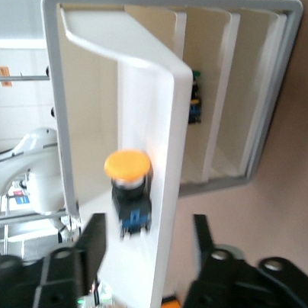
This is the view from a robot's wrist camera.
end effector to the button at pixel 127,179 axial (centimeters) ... 8.3
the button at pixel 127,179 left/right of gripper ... left
